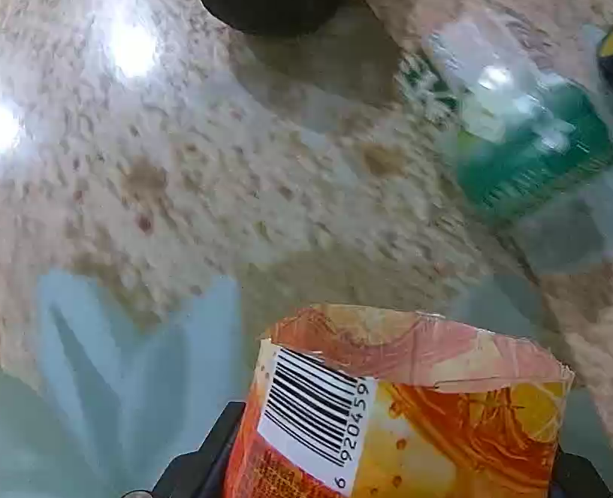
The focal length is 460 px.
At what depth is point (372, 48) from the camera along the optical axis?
0.689 feet

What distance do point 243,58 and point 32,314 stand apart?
0.152 metres

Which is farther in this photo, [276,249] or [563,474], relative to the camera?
[276,249]

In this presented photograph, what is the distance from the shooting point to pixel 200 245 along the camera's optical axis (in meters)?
0.190

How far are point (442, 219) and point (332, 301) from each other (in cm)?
6.0

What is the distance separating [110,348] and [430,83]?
0.168m

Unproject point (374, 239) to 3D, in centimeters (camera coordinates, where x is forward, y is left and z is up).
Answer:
(19.2, -2.8, 0.4)

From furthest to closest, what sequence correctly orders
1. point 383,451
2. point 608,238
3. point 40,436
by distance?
point 608,238 → point 40,436 → point 383,451

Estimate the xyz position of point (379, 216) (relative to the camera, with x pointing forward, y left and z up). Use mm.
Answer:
(194, -31, 14)

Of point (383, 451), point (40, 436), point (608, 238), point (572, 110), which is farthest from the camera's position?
point (608, 238)

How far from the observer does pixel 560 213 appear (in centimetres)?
19.6

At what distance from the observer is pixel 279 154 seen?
0.198m

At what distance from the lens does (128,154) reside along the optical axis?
198mm

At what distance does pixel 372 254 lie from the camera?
0.191 metres

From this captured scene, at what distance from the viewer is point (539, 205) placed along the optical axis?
0.143 meters

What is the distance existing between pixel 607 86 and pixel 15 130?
323mm

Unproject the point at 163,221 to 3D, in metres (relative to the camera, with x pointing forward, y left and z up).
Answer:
(0.192, 0.062, 0.012)

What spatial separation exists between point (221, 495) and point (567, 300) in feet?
0.584

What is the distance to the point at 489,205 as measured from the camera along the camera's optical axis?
0.158 meters

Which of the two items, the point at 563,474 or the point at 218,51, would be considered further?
the point at 218,51

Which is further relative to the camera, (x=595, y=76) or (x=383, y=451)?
(x=595, y=76)

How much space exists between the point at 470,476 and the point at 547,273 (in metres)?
0.162

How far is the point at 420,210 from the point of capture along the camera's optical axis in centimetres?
19.5
